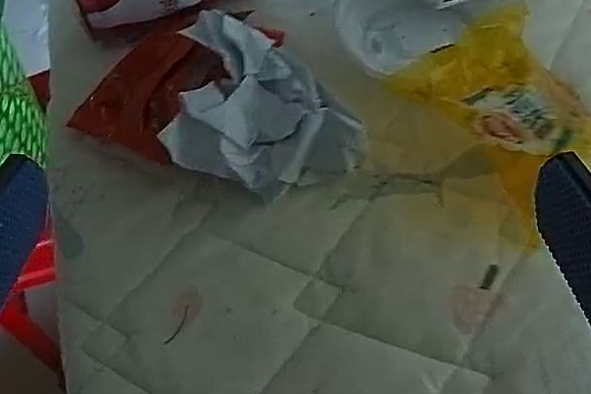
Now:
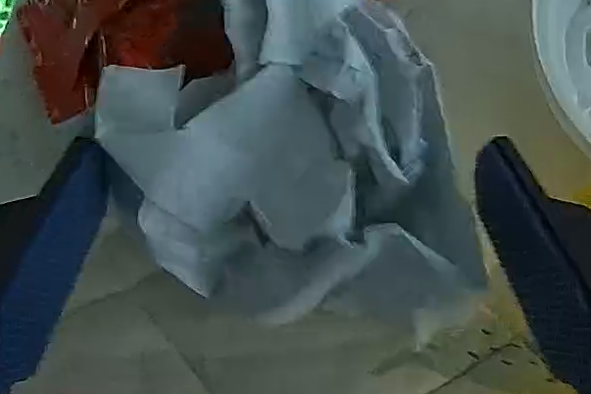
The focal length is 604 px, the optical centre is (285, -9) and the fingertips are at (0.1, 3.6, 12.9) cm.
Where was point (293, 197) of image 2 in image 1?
[277, 121]
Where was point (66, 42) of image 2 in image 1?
[125, 115]
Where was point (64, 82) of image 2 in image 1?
[134, 133]
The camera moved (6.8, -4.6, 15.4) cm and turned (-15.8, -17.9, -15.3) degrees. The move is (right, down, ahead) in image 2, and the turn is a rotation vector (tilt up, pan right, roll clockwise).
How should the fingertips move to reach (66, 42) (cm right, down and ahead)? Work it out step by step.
Match in image 1: (125, 115)
Lens distortion: small
With the camera's turn undone = (125, 115) rotated by (15.8, 17.9, 15.3) degrees = (313, -74)
Disparity in x = 313 - 66 = 247 px
Pixels from centre = 313 - 285 = 28 px
Depth = (focal length * move right - pixels from centre * move ahead) / disparity = (604 * 6.8 - 28 * 15.4) / 247 = (4107.2 - 431.2) / 247 = 3676 / 247 = 14.9 cm
Right of the camera: about -5.7 cm
Down from the camera: about 1.3 cm
From the fingertips = (right, down, depth) - fingertips = (-5.7, 1.3, 14.9) - (0.1, 3.6, 12.9) = (-5.8, -2.3, 2.0) cm
Between the fingers? no
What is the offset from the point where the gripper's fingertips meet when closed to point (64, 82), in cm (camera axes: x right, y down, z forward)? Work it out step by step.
Match in image 1: (134, 133)
Lens distortion: significant, but it mostly cancels in the depth
With the camera's turn undone = (134, 133) rotated by (15.8, 17.9, 15.3) degrees = (317, -55)
Disparity in x = 317 - 64 = 253 px
Pixels from centre = 317 - 285 = 32 px
Depth = (focal length * move right - pixels from centre * move ahead) / disparity = (604 * 6.8 - 32 * 15.4) / 253 = (4107.2 - 492.8) / 253 = 3614.4 / 253 = 14.3 cm
Right of the camera: about -5.5 cm
Down from the camera: about 2.3 cm
From the fingertips = (right, down, depth) - fingertips = (-5.5, 2.3, 14.3) - (0.1, 3.6, 12.9) = (-5.6, -1.3, 1.4) cm
Between the fingers? no
